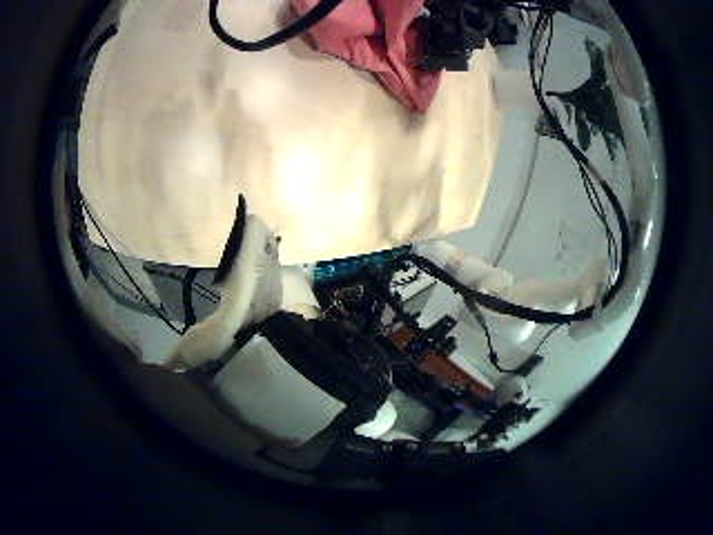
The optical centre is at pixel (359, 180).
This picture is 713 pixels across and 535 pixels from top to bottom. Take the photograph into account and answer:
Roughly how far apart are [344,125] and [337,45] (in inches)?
4.46

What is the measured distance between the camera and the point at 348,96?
23.1cm

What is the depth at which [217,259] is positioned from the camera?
18.8 centimetres

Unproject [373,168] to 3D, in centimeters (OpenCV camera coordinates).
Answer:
(2.4, -2.1, 29.1)

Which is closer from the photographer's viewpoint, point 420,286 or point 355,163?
point 355,163

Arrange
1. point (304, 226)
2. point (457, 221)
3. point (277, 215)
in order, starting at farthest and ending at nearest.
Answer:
point (457, 221)
point (304, 226)
point (277, 215)

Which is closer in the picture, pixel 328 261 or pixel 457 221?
pixel 328 261

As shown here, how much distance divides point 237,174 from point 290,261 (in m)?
0.166

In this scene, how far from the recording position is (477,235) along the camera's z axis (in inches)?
40.29

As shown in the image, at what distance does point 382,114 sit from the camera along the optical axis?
10.61 inches

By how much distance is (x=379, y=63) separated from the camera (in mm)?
221

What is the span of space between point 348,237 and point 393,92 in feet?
0.883

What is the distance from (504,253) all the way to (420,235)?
3.208 ft

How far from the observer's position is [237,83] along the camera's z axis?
15.2 cm

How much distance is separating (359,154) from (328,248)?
0.175 meters

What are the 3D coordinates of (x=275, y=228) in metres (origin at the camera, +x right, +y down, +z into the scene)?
(-0.124, 0.071, 0.228)

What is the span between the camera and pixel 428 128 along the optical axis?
339 mm

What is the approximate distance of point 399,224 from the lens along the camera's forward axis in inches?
14.77

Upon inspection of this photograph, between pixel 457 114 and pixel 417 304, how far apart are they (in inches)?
56.82

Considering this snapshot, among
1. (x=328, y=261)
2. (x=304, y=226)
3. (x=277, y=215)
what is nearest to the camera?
(x=277, y=215)

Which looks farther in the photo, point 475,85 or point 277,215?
point 475,85

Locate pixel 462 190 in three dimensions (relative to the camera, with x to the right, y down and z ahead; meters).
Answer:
(0.344, 0.033, 0.509)

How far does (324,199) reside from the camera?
0.258m
